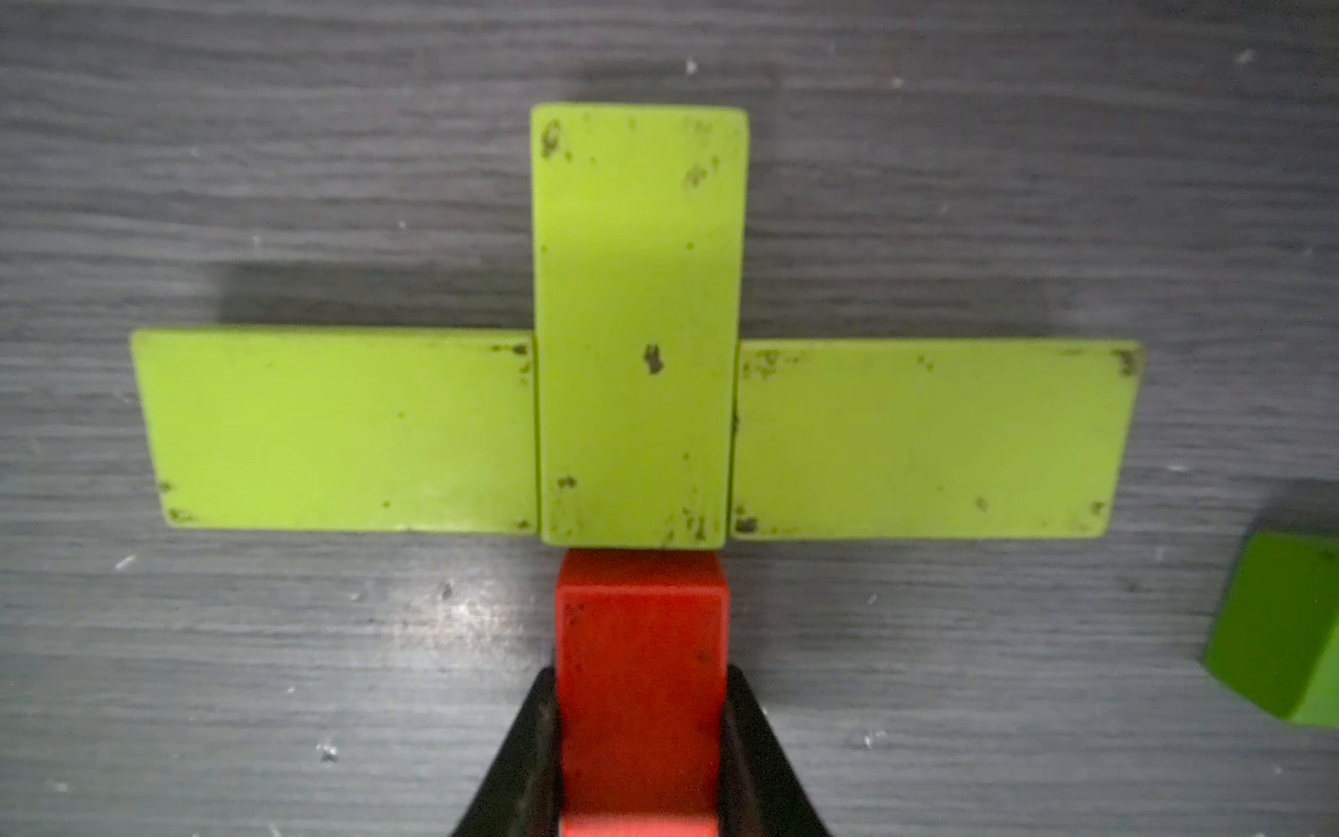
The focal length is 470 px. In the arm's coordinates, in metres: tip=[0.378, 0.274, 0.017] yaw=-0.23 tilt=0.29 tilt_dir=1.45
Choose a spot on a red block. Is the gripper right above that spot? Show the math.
Red block: at (642, 637)
Where the gripper would land: (648, 689)
Error right in the image ~ 0.000 m
Error up in the image ~ 0.022 m
Image right, in the arm's axes = (cos(yaw), sin(yaw)) = (cos(-0.23), sin(-0.23)) = (0.974, -0.228)
Image up, in the arm's axes = (-sin(yaw), cos(yaw)) = (0.228, 0.974)
Move = error right * image right + error up * image up = 0.000 * (0.974, -0.228) + 0.022 * (0.228, 0.974) = (0.005, 0.021) m
New position = tip + move = (0.378, 0.274) + (0.005, 0.021) = (0.383, 0.295) m
Length of the move = sqrt(0.005**2 + 0.021**2) = 0.022 m
Lined up (within 0.02 m)? 0.022 >= 0.02, so no
